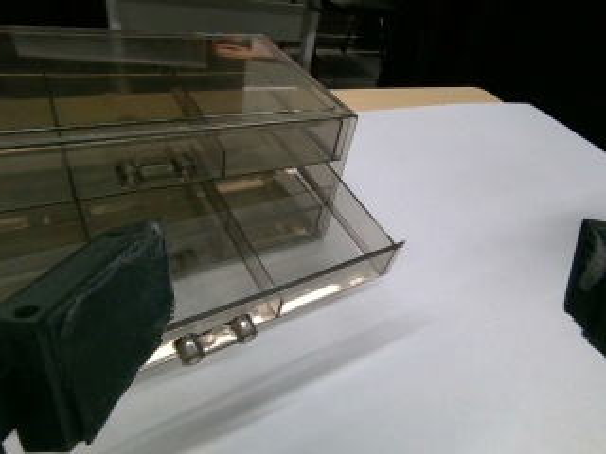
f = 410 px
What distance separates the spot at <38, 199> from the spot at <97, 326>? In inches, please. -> 6 in
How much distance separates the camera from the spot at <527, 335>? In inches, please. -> 11 in
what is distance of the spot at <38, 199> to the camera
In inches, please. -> 8 in
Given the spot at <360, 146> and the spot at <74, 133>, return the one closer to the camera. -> the spot at <74, 133>
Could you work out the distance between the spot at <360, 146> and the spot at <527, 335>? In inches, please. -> 9 in
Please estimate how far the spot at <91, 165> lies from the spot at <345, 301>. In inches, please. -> 6 in
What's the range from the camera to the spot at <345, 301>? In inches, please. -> 11 in
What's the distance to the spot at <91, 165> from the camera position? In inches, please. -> 8 in
